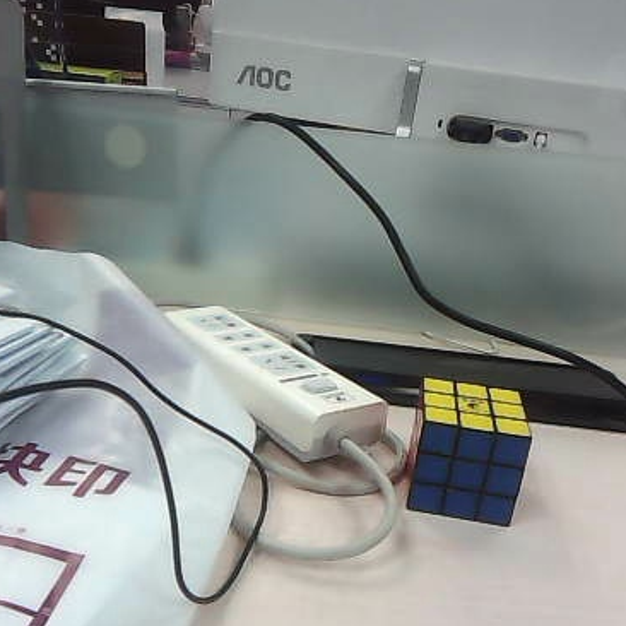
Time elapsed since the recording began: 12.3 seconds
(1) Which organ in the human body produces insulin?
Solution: The pancreas
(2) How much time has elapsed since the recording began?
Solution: 12.3 seconds have elapsed since the recording began.
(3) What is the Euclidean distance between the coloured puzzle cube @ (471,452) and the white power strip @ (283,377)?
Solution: 5.0 in
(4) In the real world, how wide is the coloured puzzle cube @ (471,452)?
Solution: 2.3 in
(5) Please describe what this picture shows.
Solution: The picture shows a desk with a puzzle cube, a white power strip, a plastic bag with red printing and several cables, with the back of a monitor above a frosted partition.
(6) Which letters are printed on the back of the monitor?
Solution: AOC
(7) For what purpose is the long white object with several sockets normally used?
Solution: It is normally used to supply mains electricity to several devices at once.
